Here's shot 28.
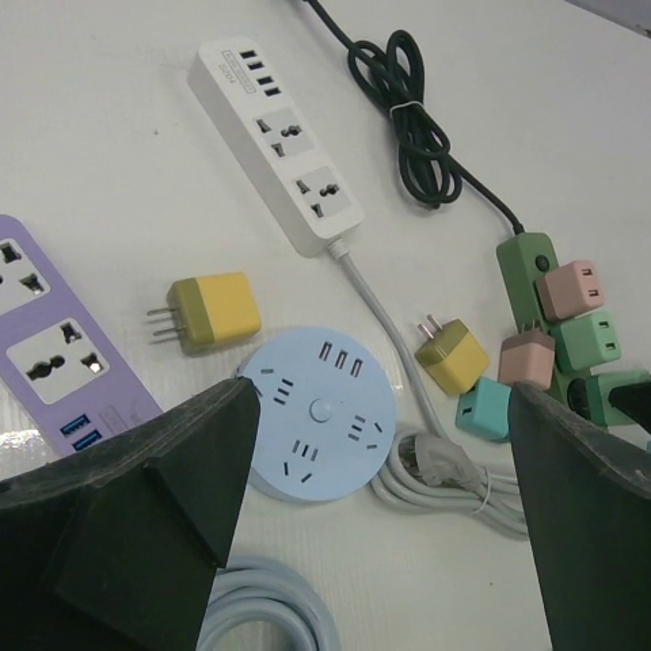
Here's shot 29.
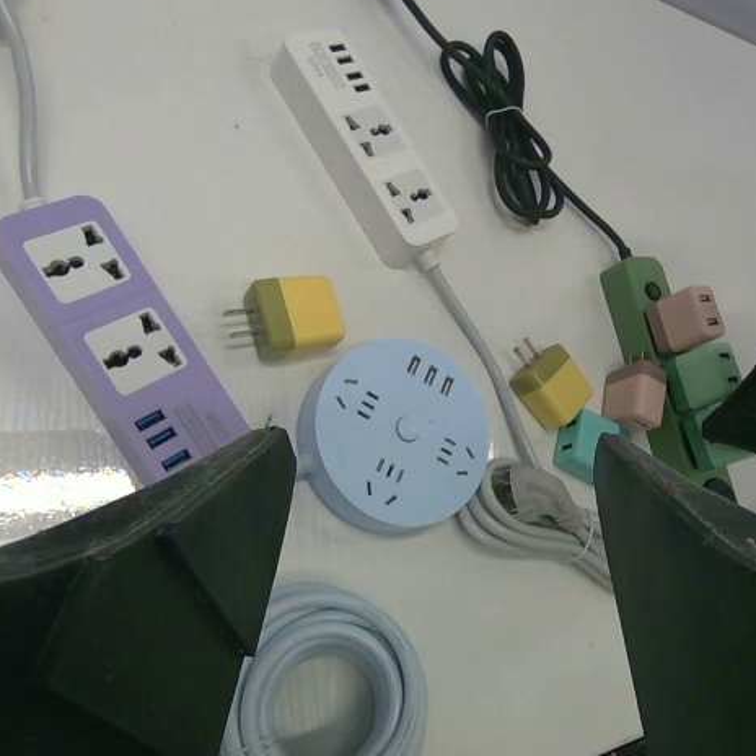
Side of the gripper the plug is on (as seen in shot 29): right
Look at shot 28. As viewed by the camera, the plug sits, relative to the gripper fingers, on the right.
